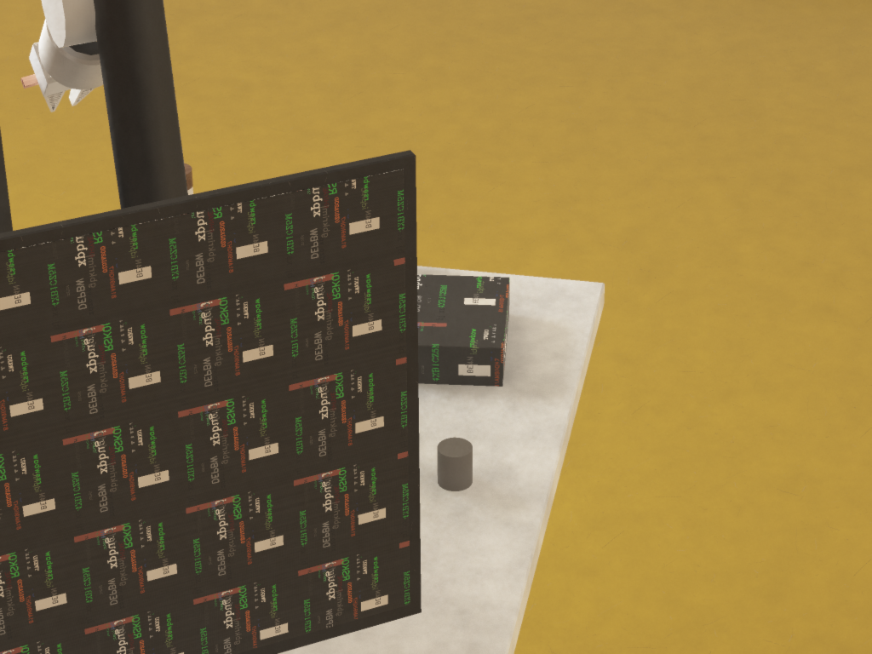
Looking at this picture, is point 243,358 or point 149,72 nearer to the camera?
point 243,358

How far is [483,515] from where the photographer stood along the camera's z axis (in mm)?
1936

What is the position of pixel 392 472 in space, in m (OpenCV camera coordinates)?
(-0.031, 0.104, 1.518)

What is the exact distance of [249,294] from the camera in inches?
54.96

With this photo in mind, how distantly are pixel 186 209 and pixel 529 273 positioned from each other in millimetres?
2339

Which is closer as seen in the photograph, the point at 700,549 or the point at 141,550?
the point at 141,550

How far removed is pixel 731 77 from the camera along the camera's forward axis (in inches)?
171.64

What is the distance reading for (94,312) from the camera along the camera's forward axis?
53.30 inches

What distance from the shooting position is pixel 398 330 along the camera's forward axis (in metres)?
1.461

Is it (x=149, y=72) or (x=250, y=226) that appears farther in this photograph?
(x=149, y=72)

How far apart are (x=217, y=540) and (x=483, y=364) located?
66.8 cm

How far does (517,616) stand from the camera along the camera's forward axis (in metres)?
1.814

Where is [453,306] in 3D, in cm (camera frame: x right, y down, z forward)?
(1.8, -2.1, 216.9)

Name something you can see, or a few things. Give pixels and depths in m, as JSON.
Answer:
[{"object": "cylinder", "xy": [455, 464], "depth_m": 1.953}]

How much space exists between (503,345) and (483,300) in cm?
8.9

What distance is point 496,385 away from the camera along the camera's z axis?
2.121 meters

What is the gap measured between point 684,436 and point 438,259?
67.0cm

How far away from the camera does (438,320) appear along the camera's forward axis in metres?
2.145
